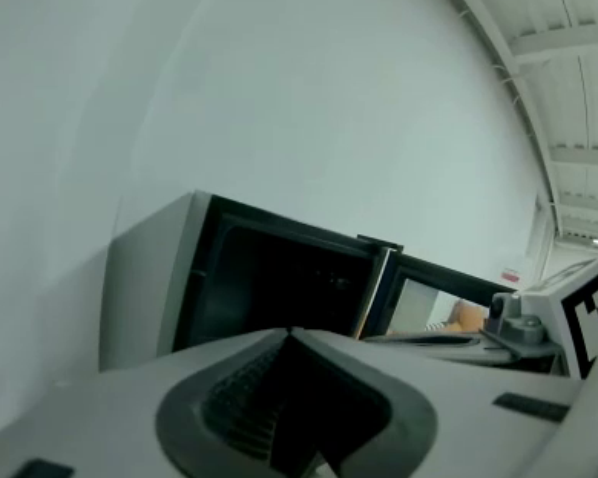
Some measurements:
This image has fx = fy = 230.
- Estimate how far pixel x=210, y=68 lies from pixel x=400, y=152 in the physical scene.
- About 810 mm.
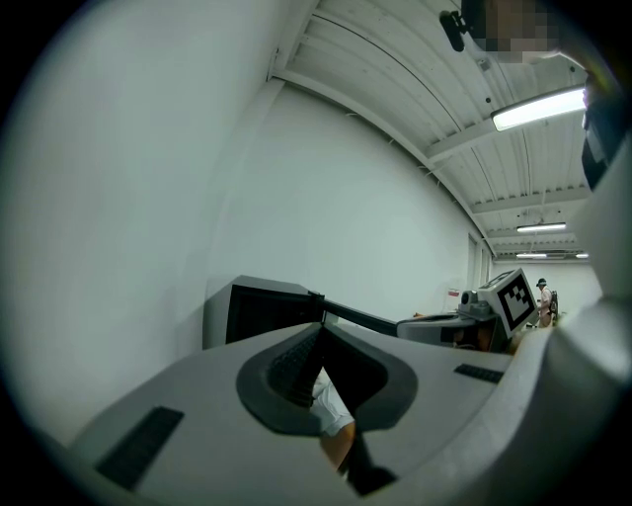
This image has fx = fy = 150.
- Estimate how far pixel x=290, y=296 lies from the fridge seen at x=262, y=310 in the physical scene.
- About 167 mm.
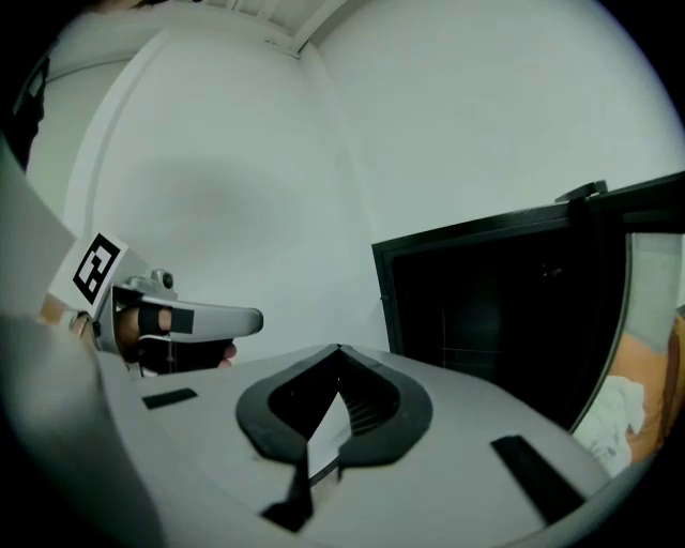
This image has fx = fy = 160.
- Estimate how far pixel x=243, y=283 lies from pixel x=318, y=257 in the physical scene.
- About 304 mm.
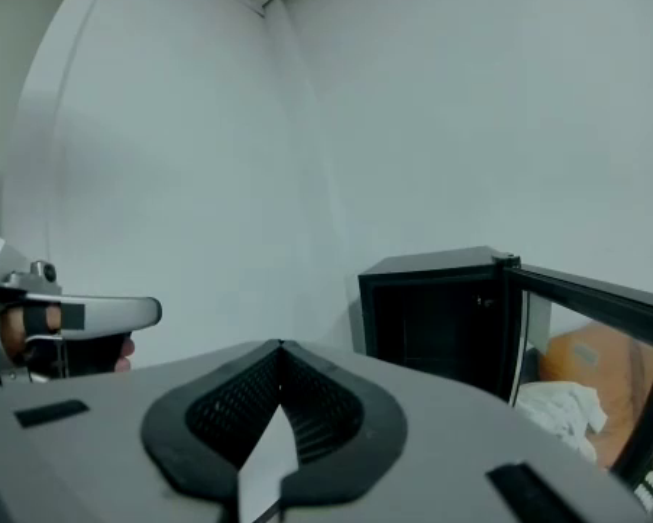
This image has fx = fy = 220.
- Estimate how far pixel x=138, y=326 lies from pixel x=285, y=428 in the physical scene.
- About 915 mm.
